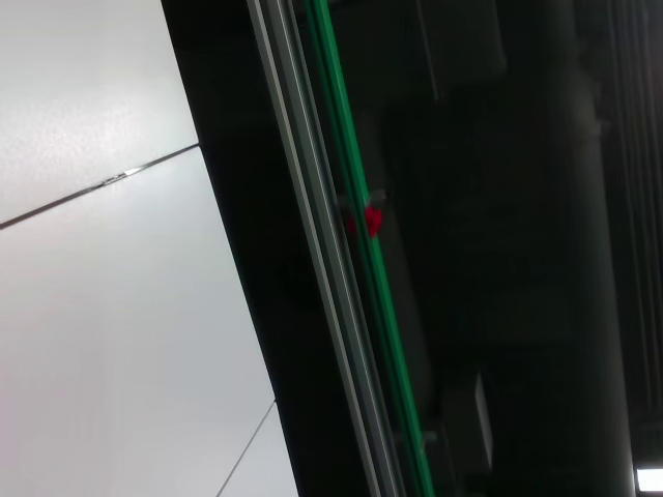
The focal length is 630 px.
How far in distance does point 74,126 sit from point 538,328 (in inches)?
87.20

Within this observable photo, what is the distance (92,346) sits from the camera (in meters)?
0.584

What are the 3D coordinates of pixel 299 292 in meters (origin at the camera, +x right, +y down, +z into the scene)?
(-0.089, 0.147, 2.260)

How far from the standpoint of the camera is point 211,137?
2170mm

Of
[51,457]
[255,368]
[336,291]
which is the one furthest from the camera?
[336,291]

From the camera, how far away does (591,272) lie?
7.795 ft

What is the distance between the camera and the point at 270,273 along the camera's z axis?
89.55 inches

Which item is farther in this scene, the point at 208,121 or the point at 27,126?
the point at 208,121

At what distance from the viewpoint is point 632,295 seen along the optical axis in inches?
93.58

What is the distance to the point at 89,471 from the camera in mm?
556

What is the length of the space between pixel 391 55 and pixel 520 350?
126.1cm

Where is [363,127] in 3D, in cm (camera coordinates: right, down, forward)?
(14.5, -46.8, 238.1)

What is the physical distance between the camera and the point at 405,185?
2.422 m

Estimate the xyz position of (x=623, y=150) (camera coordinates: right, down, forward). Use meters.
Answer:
(1.043, -0.354, 2.229)

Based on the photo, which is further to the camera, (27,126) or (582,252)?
(582,252)

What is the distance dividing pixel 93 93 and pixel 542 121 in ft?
6.288

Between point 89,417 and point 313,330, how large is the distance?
174.5 cm

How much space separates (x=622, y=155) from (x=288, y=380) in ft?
4.756

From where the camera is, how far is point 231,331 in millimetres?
825

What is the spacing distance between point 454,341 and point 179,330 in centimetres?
202.4

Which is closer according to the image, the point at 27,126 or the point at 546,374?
the point at 27,126

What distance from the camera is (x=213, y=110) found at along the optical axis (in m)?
2.132

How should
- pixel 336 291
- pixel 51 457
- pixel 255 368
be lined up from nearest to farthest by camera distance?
pixel 51 457 → pixel 255 368 → pixel 336 291
